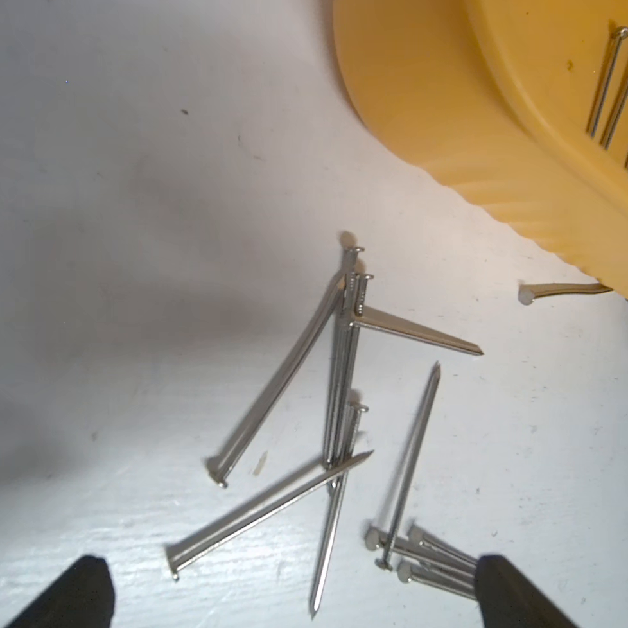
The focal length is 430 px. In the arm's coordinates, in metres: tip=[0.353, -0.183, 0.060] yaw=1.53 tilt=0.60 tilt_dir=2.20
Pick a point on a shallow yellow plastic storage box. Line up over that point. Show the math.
Shallow yellow plastic storage box: at (471, 36)
Going straight down, the gripper lands at: (227, 486)
Offset right in the image: about 0.032 m
Offset up in the image: about 0.105 m
Image right, in the arm's axes = (cos(yaw), sin(yaw)) = (cos(1.53), sin(1.53)) = (0.041, 0.999)
Image up, in the arm's axes = (-sin(yaw), cos(yaw)) = (-0.999, 0.041)
Move = offset right * image right + offset up * image up = 0.032 * (0.041, 0.999) + 0.105 * (-0.999, 0.041) = (-0.104, 0.036) m
New position = tip + move = (0.353, -0.183) + (-0.104, 0.036) = (0.249, -0.147) m
Length of the move = sqrt((-0.104)^2 + 0.036^2) = 0.110 m
Lined up already (within 0.02 m)? 0.110 >= 0.02, so no
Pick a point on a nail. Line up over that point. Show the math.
Nail: at (433, 381)
Going straight down, the gripper lands at: (227, 486)
Offset right in the image: about 0.083 m
Offset up in the image: about 0.022 m
Image right, in the arm's axes = (cos(yaw), sin(yaw)) = (cos(1.53), sin(1.53)) = (0.041, 0.999)
Image up, in the arm's axes = (-sin(yaw), cos(yaw)) = (-0.999, 0.041)
Move = offset right * image right + offset up * image up = 0.083 * (0.041, 0.999) + 0.022 * (-0.999, 0.041) = (-0.019, 0.084) m
New position = tip + move = (0.353, -0.183) + (-0.019, 0.084) = (0.334, -0.099) m
Length of the move = sqrt((-0.019)^2 + 0.084^2) = 0.086 m
Lined up already (within 0.02 m)? 0.086 >= 0.02, so no
